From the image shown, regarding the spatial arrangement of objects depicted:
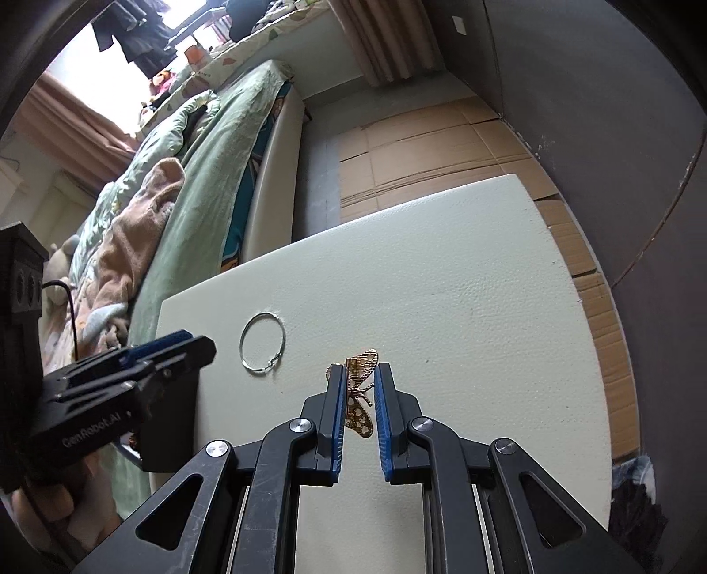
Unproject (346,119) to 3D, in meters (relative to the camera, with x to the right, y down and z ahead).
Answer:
(-0.055, -0.921, 1.136)

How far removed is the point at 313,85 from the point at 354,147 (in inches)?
26.46

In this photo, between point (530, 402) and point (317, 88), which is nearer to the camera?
point (530, 402)

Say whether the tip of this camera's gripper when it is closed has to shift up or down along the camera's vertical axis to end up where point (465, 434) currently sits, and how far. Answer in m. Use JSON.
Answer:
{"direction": "down", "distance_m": 0.037}

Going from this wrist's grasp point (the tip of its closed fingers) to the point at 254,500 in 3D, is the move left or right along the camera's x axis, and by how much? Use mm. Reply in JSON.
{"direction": "left", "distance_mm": 23}

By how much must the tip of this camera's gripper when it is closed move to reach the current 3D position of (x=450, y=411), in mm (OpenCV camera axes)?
(52, 25, 12)

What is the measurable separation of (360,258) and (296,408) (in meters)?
0.121

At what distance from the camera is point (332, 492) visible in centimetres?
14.8

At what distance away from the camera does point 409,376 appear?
15.9cm

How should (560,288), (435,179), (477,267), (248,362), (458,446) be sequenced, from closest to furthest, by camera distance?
(458,446), (560,288), (477,267), (248,362), (435,179)

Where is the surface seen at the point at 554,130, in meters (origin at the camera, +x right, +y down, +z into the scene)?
(0.524, -0.462, 0.467)

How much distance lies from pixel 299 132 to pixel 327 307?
3.755ft

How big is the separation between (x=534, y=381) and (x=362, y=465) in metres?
0.114

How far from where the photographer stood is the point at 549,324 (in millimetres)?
131

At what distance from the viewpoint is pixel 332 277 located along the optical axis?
0.210 meters

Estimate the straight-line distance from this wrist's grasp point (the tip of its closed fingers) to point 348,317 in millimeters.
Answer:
68

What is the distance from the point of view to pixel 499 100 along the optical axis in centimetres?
69.8

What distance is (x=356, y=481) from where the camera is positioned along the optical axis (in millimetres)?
145

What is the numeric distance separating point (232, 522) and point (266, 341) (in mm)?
175

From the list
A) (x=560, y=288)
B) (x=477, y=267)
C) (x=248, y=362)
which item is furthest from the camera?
(x=248, y=362)

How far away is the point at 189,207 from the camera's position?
16.75 inches

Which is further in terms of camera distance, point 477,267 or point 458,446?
point 477,267

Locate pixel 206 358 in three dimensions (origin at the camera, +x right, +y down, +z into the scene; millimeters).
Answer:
(-93, 33, 147)

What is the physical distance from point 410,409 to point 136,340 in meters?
0.435

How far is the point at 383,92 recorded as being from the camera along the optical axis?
1.135 metres

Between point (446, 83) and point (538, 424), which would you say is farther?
point (446, 83)

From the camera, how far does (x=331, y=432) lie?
2.87 inches
